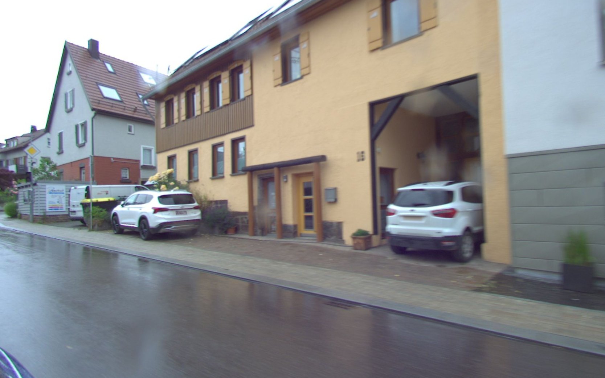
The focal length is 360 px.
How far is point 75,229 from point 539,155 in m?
18.1

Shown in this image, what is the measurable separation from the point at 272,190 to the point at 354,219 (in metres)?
3.75

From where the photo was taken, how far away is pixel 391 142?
1030cm

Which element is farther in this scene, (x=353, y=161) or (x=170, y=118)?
(x=170, y=118)

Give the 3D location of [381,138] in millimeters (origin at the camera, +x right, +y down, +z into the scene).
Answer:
(2206, -1376, 10040)

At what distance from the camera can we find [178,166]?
55.5 feet

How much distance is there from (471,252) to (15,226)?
2271 cm

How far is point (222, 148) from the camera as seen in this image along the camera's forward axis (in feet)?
46.6

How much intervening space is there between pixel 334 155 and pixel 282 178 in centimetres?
224

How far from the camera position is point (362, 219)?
31.9ft

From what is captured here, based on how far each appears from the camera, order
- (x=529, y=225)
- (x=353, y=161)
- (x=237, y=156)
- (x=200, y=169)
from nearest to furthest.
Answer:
(x=529, y=225)
(x=353, y=161)
(x=237, y=156)
(x=200, y=169)

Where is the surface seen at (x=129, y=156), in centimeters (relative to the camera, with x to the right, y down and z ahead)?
(-1224, -222, 2566)

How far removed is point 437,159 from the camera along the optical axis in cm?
1219

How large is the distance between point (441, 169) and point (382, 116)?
12.8 feet

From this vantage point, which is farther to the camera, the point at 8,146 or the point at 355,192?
the point at 8,146

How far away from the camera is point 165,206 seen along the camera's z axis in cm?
1204

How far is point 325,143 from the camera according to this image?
34.8 ft

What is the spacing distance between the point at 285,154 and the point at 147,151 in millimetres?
19026

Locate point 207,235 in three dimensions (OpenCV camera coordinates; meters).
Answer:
(-3.48, 1.67, 13.33)

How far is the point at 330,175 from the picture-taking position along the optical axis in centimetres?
1045

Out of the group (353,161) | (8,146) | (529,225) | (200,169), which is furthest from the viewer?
(8,146)

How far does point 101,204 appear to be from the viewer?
16703 millimetres
